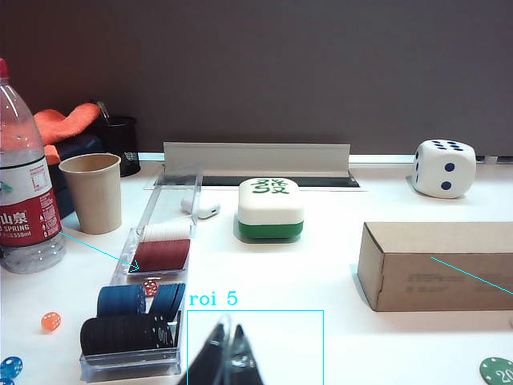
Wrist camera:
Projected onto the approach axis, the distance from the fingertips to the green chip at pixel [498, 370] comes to 5 in.
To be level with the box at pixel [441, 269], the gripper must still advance 8 in.
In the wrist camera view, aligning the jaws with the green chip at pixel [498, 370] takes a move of 8 in to the right and 8 in down.
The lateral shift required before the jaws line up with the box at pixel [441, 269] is 7 in to the right.
